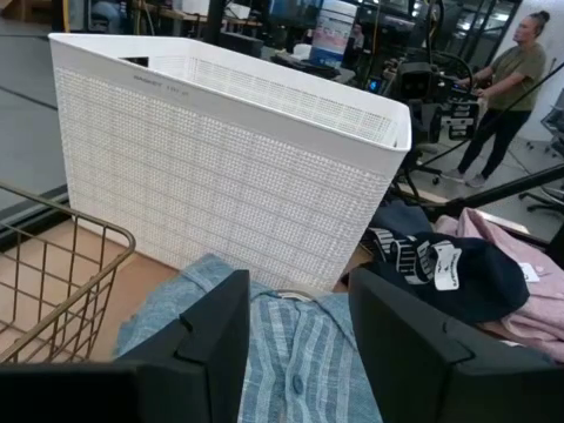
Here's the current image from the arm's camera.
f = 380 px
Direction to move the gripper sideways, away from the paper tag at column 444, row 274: left.
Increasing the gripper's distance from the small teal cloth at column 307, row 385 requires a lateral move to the left.
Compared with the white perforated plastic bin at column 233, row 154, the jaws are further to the right in the image.
